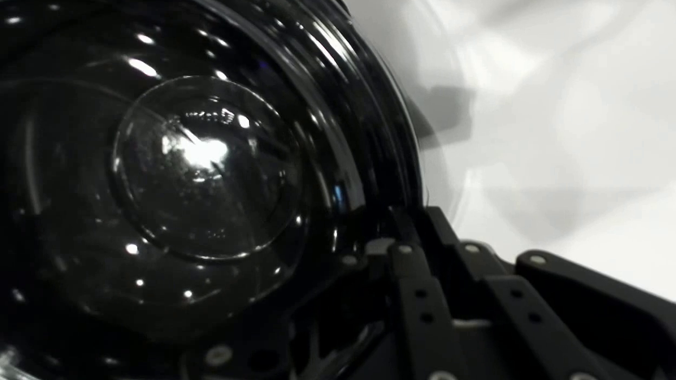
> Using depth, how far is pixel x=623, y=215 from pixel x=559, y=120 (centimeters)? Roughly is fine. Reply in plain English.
The real-world distance between pixel x=623, y=215 and pixel x=559, y=120 is approximately 8 cm.
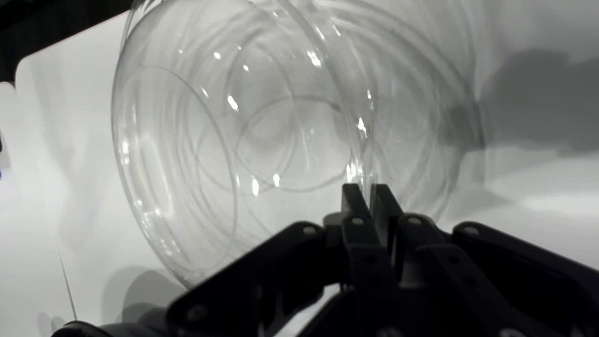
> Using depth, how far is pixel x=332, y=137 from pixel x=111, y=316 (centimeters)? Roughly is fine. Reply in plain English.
The real-world distance between pixel x=332, y=137 and pixel x=111, y=316 is approximately 42 cm.
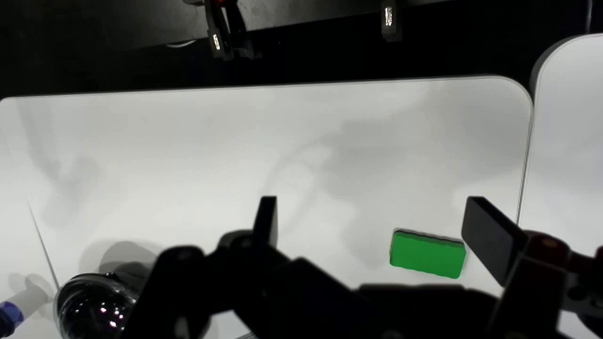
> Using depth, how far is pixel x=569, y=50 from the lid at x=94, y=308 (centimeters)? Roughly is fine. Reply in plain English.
The real-world distance between pixel x=569, y=50 and the lid at x=94, y=308 is approximately 84 cm.
